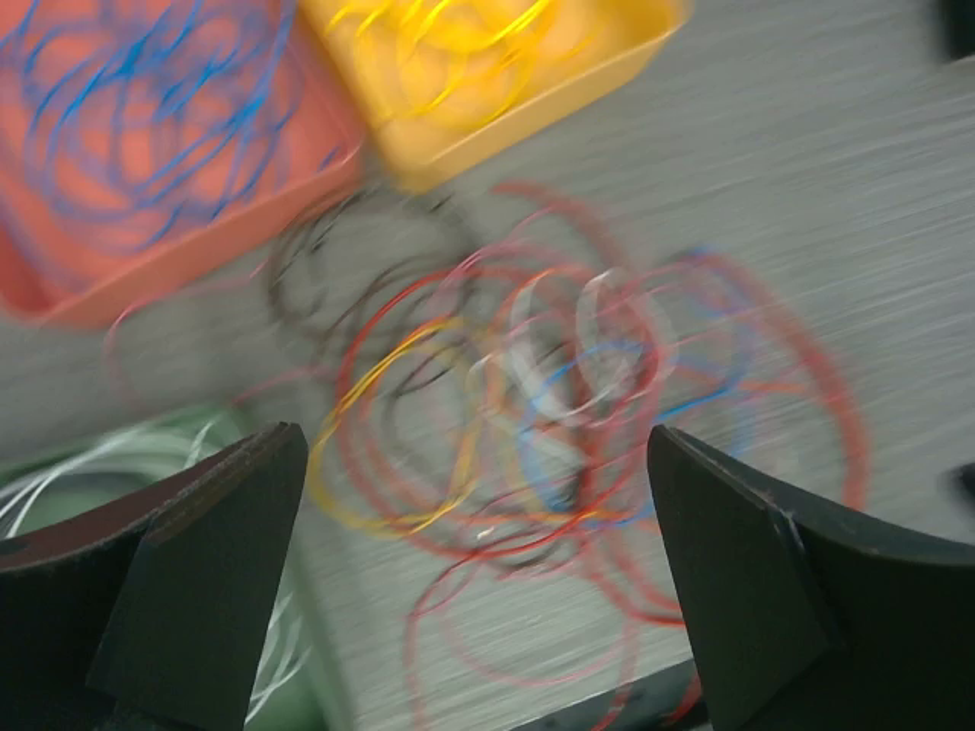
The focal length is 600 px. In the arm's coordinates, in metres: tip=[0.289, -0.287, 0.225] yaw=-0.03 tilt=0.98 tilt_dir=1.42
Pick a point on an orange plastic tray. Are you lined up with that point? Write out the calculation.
Orange plastic tray: pixel (323, 130)
Going straight down, the gripper lands at: (416, 431)
Error right in the picture ≈ -0.056 m
Error up in the picture ≈ 0.173 m
Picture right, in the arm's axes = (cos(yaw), sin(yaw)) = (cos(-0.03), sin(-0.03)) = (1.000, -0.030)
Picture up, in the arm's axes = (-sin(yaw), cos(yaw)) = (0.030, 1.000)
Move = error right · picture right + error up · picture up = -0.056 · (1.000, -0.030) + 0.173 · (0.030, 1.000) = (-0.051, 0.175) m
New position = tip + move = (0.289, -0.287) + (-0.051, 0.175) = (0.238, -0.112) m
Length of the move = √((-0.051)² + 0.175²) = 0.182 m
Lined up (within 0.02 m)? 0.182 ≥ 0.02, so no
